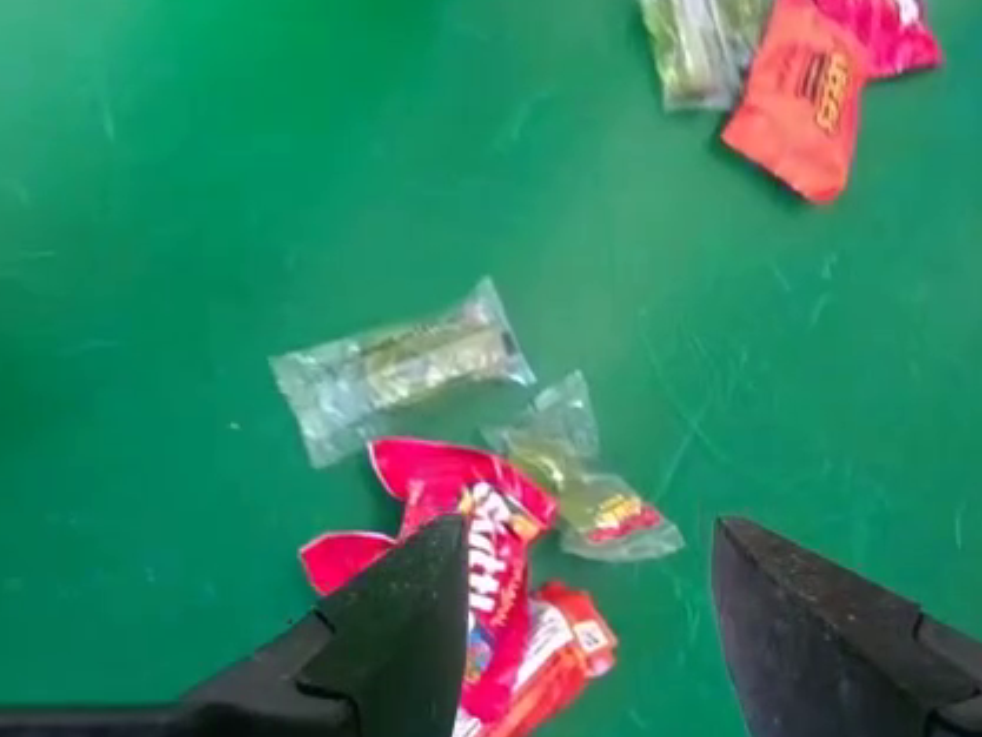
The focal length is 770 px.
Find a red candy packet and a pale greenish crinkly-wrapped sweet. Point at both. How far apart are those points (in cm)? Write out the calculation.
Red candy packet: at (898, 43), depth ≈ 33.9 cm
Pale greenish crinkly-wrapped sweet: at (354, 380), depth ≈ 24.4 cm
Gap in the image plane ≈ 27.1 cm
Depth gap = 33.9 − 24.4 = 9.5 cm
Distance = √(gap in the image plane² + depth gap²) = √(27.1² + 9.5²) = 28.7 cm
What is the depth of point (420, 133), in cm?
27.3
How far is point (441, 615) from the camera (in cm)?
8.3
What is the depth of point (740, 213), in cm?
30.3
